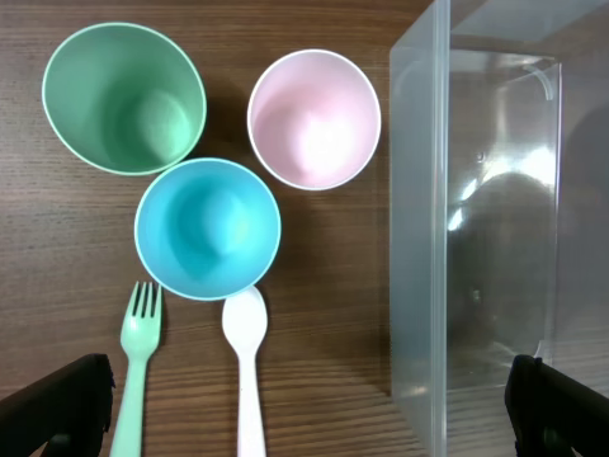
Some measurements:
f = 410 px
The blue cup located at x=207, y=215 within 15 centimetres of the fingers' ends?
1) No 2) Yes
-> 1
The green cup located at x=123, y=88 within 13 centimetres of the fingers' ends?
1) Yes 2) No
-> 2
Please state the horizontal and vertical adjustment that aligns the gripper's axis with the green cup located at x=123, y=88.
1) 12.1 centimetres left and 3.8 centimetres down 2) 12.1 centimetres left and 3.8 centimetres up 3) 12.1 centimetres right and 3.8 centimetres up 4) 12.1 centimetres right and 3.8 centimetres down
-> 2
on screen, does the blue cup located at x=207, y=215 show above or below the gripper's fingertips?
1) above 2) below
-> 1
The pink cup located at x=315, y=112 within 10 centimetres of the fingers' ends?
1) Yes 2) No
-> 2
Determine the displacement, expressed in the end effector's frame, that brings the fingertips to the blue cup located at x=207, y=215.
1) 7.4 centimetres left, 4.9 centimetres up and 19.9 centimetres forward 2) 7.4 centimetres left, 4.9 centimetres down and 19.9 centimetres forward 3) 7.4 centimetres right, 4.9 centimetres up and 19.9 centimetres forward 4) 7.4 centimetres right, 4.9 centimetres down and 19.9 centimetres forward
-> 2
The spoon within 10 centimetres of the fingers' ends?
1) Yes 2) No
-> 2
